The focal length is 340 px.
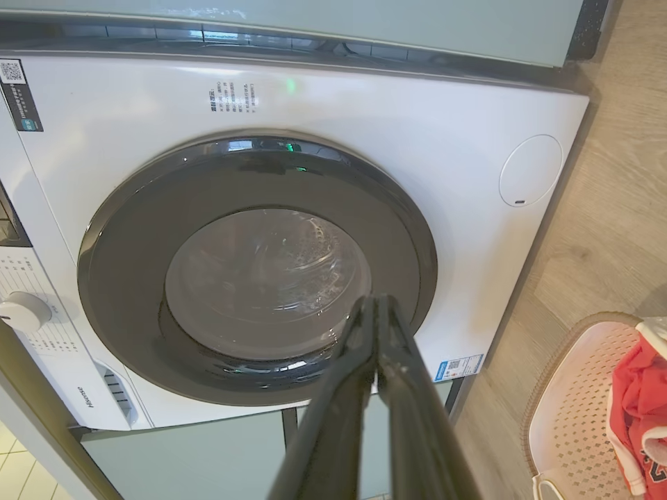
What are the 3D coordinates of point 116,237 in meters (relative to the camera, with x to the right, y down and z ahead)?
(-0.256, -0.015, 0.431)

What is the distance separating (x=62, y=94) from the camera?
0.363 meters

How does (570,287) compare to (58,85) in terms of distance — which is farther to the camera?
(570,287)

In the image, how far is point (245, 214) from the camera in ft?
1.525

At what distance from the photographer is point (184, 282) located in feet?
1.693

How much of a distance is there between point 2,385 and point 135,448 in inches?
10.44

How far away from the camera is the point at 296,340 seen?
60.5 centimetres

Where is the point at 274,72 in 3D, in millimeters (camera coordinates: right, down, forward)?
(-63, -192, 375)

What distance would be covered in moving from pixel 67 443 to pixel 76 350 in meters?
0.243

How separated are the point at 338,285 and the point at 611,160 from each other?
1.451ft

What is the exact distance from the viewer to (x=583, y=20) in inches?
15.37

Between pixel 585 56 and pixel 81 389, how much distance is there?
0.909 meters

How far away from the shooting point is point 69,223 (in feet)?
1.410

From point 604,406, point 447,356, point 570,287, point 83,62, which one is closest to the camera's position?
point 83,62

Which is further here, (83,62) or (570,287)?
(570,287)

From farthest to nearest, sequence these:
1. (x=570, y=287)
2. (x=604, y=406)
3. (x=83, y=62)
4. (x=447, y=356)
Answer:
1. (x=447, y=356)
2. (x=570, y=287)
3. (x=604, y=406)
4. (x=83, y=62)

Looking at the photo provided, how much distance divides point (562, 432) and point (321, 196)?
0.458 metres

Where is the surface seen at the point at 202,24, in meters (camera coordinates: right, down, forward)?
(-0.133, -0.230, 0.358)

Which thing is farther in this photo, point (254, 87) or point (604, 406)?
point (604, 406)

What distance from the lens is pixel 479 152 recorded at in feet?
1.477

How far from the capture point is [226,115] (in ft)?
1.269

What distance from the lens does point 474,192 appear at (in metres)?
0.482

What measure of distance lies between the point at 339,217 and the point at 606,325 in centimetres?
32.9
